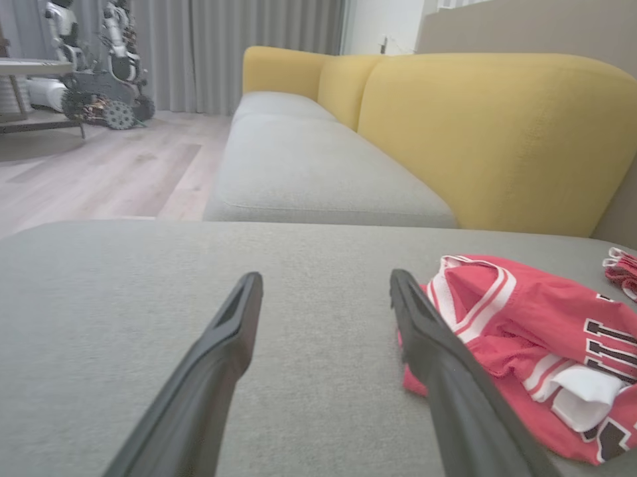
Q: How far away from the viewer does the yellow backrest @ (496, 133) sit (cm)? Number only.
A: 69.6
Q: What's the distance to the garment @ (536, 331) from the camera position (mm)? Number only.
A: 256
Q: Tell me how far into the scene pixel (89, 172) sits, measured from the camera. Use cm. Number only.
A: 160.4
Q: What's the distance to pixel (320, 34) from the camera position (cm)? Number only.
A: 328.5
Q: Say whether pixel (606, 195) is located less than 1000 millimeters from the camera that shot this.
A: yes
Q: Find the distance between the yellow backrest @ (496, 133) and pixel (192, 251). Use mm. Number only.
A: 662
